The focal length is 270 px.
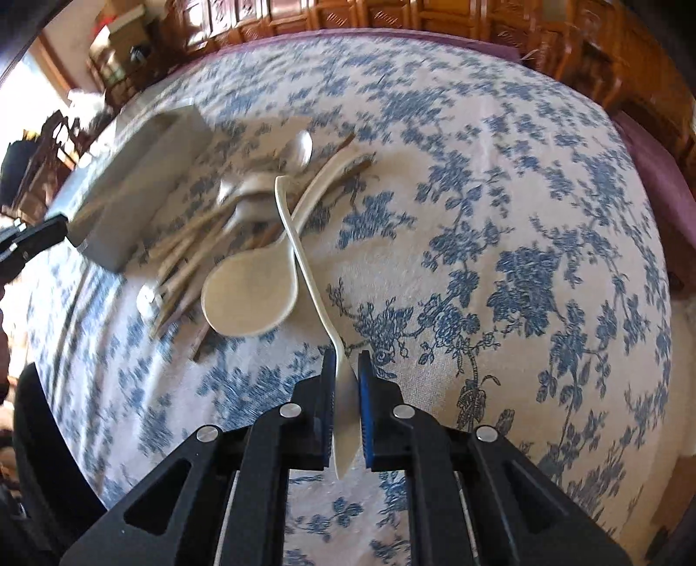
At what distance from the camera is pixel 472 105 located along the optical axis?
217 millimetres

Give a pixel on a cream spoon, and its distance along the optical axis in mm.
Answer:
(300, 248), 148 mm

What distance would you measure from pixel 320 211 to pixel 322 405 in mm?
139

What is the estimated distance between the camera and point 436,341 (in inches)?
5.57

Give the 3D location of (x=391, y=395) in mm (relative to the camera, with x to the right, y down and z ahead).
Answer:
(16, 37, 91)

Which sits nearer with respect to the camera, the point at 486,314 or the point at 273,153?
the point at 486,314

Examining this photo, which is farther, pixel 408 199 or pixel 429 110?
pixel 429 110

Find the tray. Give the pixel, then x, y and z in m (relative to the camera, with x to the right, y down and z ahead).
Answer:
[139, 183], at (-0.202, -0.108, 0.187)

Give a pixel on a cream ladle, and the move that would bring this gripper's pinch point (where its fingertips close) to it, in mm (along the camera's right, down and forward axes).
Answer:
(252, 292), offset (-56, -37, 22)

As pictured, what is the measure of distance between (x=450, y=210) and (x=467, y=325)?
81mm

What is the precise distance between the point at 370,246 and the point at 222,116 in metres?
0.295

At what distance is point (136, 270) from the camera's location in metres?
0.198

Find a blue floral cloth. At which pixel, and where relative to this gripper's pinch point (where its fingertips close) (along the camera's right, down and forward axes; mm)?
(500, 227), offset (106, -83, 31)

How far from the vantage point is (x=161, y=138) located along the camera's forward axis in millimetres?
187

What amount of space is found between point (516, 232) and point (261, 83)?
1.304 ft

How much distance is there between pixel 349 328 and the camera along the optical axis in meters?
0.151

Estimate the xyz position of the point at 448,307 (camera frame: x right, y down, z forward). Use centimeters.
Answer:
(5.9, 0.8, 14.7)

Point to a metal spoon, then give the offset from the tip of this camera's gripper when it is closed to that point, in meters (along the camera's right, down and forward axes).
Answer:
(300, 150), offset (-0.039, -0.156, 0.070)

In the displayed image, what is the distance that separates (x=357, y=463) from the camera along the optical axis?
0.405 feet

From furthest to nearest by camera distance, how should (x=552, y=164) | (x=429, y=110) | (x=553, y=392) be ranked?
(x=429, y=110)
(x=552, y=164)
(x=553, y=392)

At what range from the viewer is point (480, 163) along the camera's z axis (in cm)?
18.3

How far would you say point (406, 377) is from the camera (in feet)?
0.450
